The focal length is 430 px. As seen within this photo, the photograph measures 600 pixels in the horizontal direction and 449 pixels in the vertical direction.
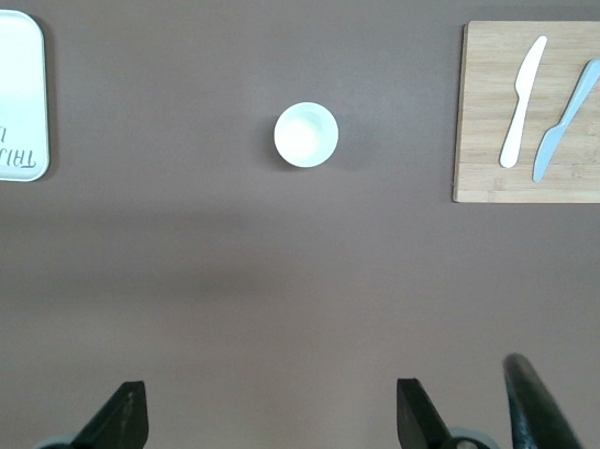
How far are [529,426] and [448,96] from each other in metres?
0.552

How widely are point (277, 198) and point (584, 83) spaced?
17.37 inches

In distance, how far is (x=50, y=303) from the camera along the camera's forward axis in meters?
0.624

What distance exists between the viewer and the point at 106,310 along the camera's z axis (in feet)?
2.056

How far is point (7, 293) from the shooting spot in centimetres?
62.1

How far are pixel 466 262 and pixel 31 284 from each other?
0.640m

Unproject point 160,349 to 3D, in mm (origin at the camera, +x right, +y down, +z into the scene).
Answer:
(-210, 190, 638)

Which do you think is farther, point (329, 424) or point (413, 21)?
point (329, 424)

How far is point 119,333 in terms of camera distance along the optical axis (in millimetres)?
633

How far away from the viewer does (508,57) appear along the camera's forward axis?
0.563 meters

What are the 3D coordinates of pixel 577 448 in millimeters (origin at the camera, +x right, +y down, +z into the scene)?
(61, 49, 91)

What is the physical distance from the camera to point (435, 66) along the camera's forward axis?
57.6 centimetres

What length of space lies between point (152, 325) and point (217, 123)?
0.313 m

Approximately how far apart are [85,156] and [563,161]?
66.5cm

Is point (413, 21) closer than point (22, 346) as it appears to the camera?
Yes

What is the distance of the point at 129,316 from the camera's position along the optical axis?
62.9cm

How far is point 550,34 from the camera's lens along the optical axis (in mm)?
560

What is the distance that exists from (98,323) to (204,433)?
9.39 inches

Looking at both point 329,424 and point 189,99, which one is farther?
point 329,424

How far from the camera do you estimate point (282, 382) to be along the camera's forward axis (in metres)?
0.649

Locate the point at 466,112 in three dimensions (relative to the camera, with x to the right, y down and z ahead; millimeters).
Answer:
(225, -151, 575)
